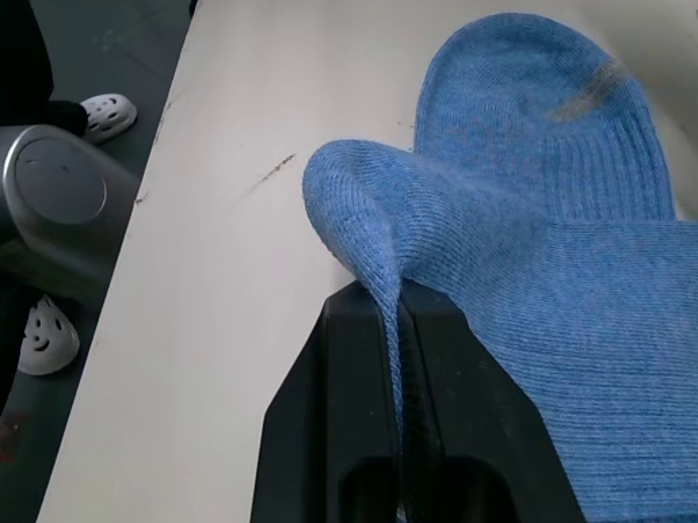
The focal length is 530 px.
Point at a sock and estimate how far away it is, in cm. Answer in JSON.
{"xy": [529, 107], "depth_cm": 17.8}
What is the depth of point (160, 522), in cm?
11.9
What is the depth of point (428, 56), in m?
0.197
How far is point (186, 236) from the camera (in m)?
0.156
